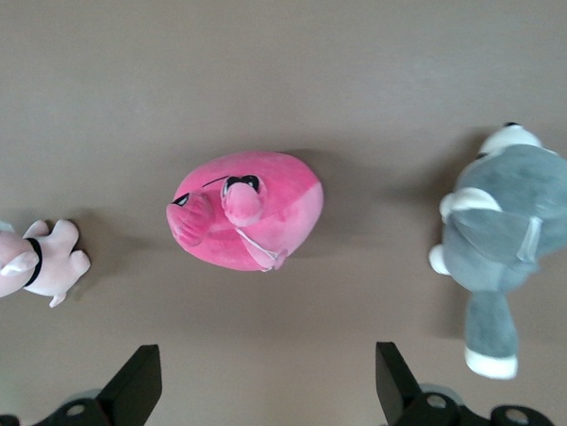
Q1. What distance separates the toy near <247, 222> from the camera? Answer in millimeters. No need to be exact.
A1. 342 mm

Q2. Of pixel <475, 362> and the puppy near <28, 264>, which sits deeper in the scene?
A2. The puppy near <28, 264>

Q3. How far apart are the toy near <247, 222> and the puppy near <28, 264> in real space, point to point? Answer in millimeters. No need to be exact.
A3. 340 mm

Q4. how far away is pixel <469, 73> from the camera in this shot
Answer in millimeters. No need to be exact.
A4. 429 mm

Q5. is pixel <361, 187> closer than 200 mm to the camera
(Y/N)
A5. N

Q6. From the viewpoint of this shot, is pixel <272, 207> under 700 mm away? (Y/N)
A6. Y

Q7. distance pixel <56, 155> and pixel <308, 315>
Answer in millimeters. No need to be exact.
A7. 466 mm

